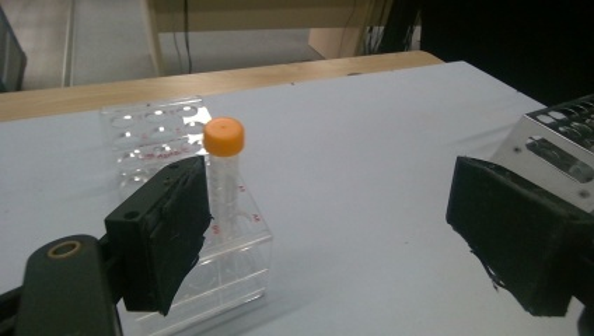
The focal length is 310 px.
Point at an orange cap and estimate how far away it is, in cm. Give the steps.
Position in the image: (223, 129)
Edge pixels: (203, 137), (243, 137)
Apparent size = 243 − 203 = 40 px
Physical size ≈ 1.9 cm
Distance = focal length × physical size / apparent size = 310 × 1.9 / 40 = 14.7 cm
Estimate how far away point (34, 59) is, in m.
1.689
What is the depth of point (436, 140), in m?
0.393
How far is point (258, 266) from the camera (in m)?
0.193
